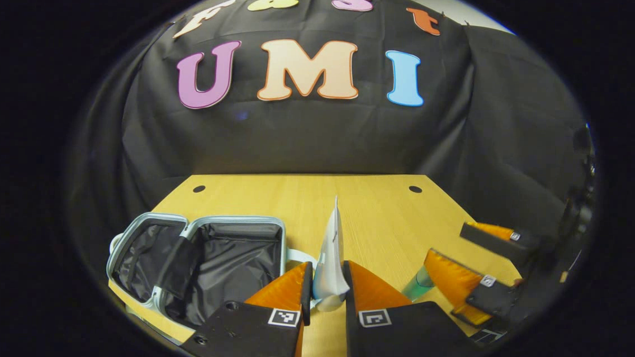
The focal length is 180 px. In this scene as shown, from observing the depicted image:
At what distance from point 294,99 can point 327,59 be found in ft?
0.681

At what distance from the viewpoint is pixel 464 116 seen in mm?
595

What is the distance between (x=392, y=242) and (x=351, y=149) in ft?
1.430

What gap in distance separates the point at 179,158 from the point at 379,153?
0.909 meters

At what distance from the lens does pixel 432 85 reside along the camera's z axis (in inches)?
21.14

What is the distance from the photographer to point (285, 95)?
1.828ft

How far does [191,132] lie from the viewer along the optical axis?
1.945ft

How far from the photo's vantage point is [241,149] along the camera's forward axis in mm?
662

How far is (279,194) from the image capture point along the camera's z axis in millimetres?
589

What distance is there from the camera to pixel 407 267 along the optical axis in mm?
304

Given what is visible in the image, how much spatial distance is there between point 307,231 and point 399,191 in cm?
38.9

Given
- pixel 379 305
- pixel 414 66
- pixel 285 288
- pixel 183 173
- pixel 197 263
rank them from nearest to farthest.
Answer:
pixel 379 305 < pixel 285 288 < pixel 197 263 < pixel 414 66 < pixel 183 173

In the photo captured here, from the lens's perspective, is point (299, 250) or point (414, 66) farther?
point (414, 66)

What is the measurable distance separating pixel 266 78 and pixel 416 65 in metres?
0.586

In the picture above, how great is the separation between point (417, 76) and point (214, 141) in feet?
2.858

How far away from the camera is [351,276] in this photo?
10.3cm

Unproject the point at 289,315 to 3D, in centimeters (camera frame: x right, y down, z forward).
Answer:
(-1.5, 7.0, 5.7)

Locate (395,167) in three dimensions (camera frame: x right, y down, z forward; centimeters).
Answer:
(34.3, -5.7, 73.7)

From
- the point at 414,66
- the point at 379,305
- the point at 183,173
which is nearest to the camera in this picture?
the point at 379,305

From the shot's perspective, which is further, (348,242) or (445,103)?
(445,103)

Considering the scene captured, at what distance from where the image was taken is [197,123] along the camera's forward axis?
1.887ft

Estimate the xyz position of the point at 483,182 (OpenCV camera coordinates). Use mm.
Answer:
(742, 5, 544)

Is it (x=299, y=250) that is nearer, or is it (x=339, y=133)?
(x=299, y=250)
